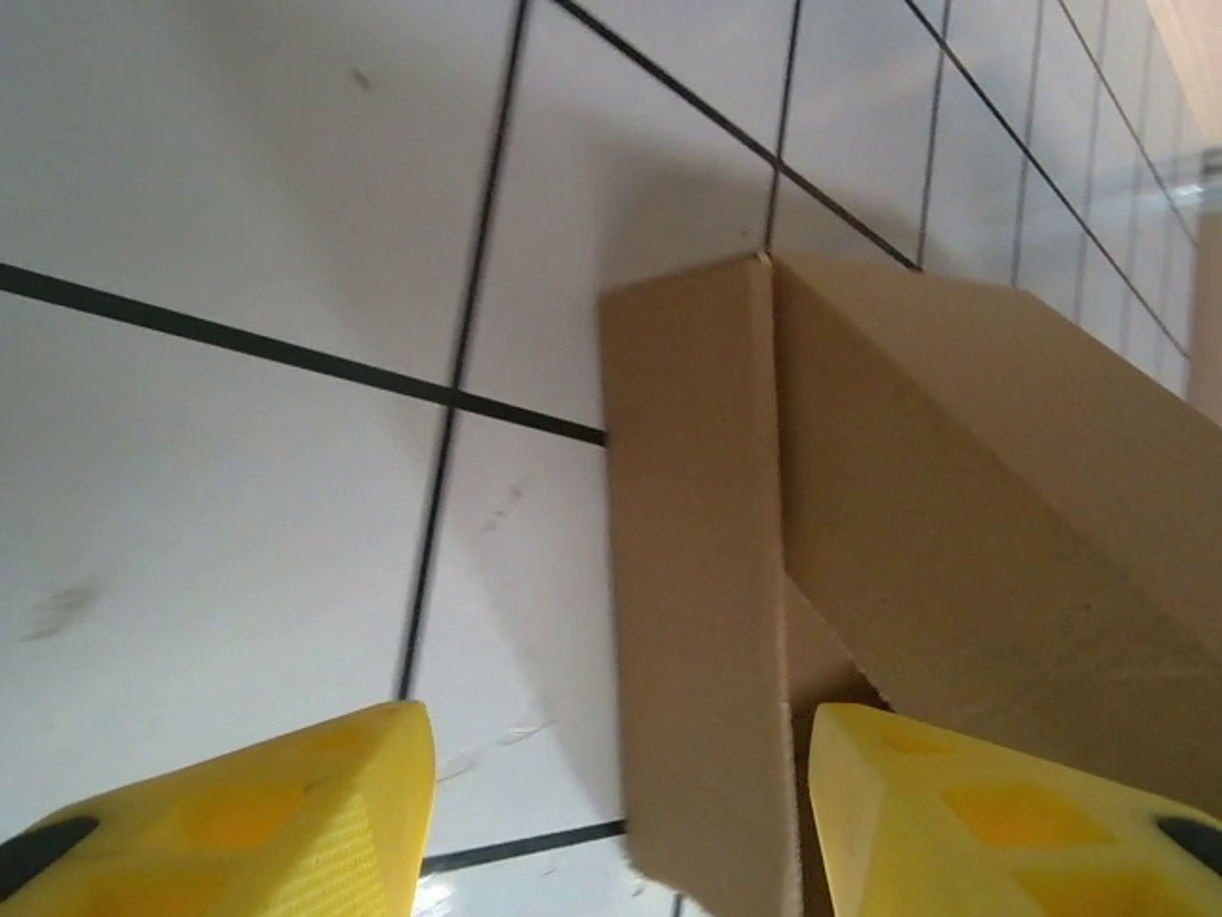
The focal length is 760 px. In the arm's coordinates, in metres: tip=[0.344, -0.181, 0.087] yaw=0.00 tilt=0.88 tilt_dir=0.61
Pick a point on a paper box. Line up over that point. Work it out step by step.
Paper box: pixel (703, 612)
Spot straight below the gripper: (346, 636)
Gap right in the image: about 0.072 m
Gap up in the image: about -0.001 m
Image right, in the arm's axes = (cos(yaw), sin(yaw)) = (cos(0.00), sin(0.00)) = (1.000, 0.000)
Image up, in the arm's axes = (-sin(yaw), cos(yaw)) = (0.000, 1.000)
Move = gap right * image right + gap up * image up = 0.072 * (1.000, 0.000) + (-0.001) * (0.000, 1.000) = (0.072, -0.001) m
Goal = tip + move = (0.344, -0.181) + (0.072, -0.001) = (0.416, -0.182) m
Length of the move = sqrt(0.072^2 + (-0.001)^2) = 0.072 m
Lined up before the move (within 0.02 m)? 0.072 >= 0.02, so no
